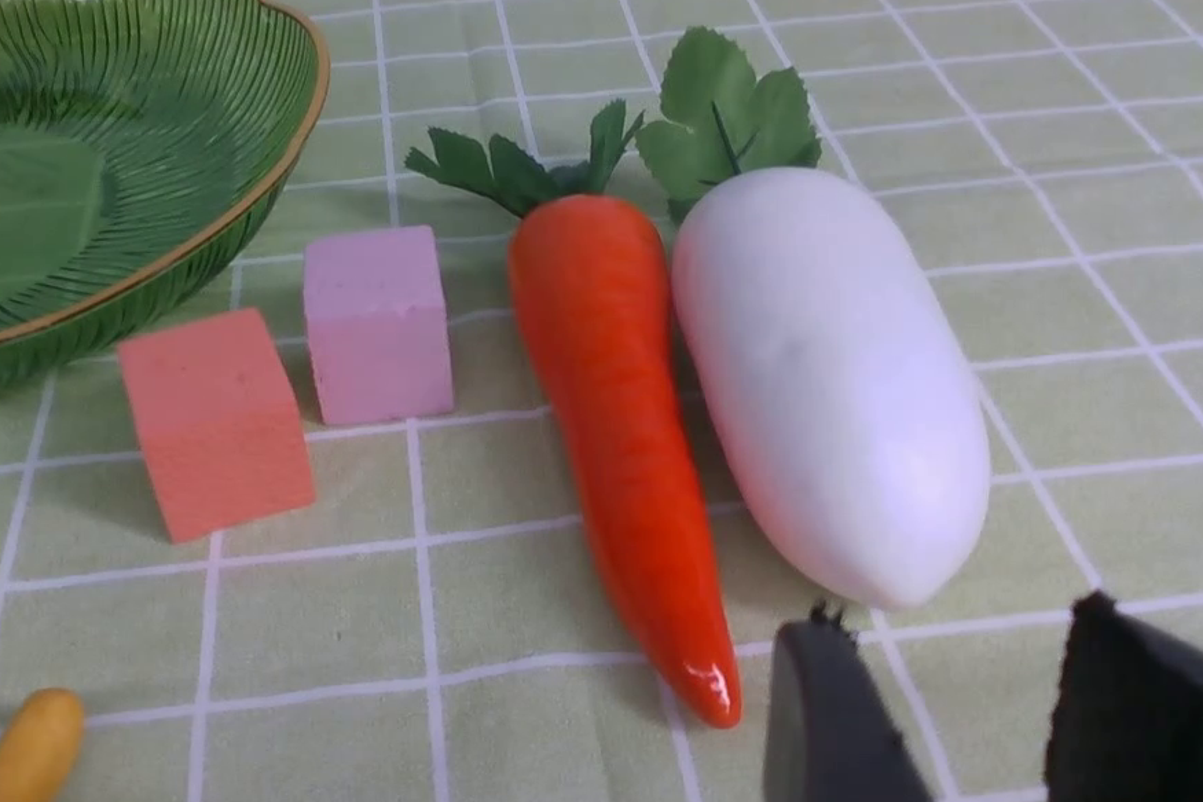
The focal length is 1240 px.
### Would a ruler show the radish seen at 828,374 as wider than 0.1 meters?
nope

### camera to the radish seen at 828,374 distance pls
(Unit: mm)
275

